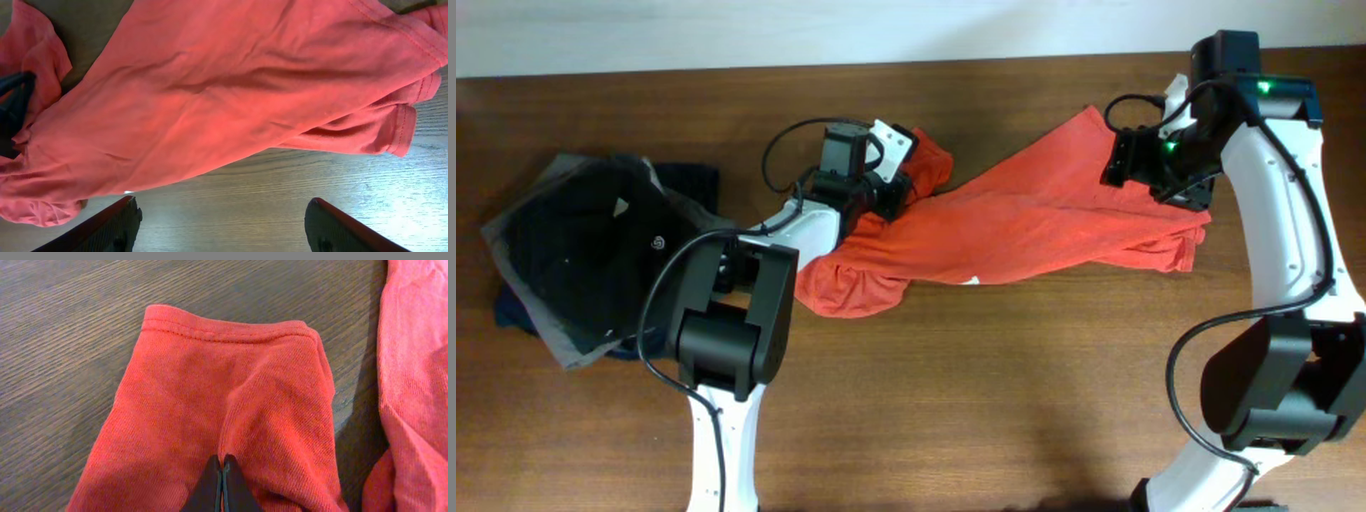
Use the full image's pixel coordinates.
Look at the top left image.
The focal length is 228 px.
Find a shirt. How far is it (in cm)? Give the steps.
Location: (231, 91)
Endpoints: (27, 113), (416, 113)
Size in pixels = 416 − 27 = 389 px
True size ≈ 47.5 cm
Depth = focal length × true size / size in pixels = 228 × 47.5 / 389 = 27.8 cm
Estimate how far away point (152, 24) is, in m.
0.260
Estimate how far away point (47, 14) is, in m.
0.289
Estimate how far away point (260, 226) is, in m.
0.291
